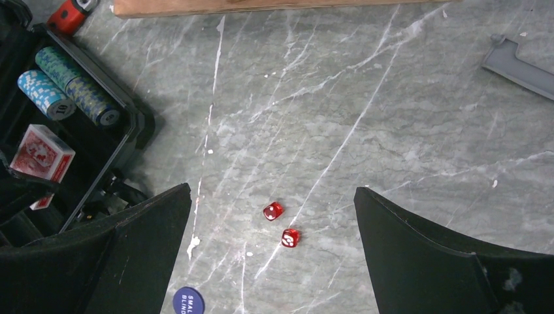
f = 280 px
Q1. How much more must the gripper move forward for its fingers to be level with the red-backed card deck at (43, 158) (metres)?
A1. 0.144 m

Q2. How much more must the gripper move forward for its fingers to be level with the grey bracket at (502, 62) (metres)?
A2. 0.175 m

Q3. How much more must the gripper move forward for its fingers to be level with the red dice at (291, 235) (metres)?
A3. 0.063 m

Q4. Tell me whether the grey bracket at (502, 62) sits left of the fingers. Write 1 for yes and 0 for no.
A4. 0

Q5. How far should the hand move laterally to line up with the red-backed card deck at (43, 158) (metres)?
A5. 0.298 m to the left

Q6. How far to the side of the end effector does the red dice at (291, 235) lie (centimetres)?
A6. 1.7 cm to the right

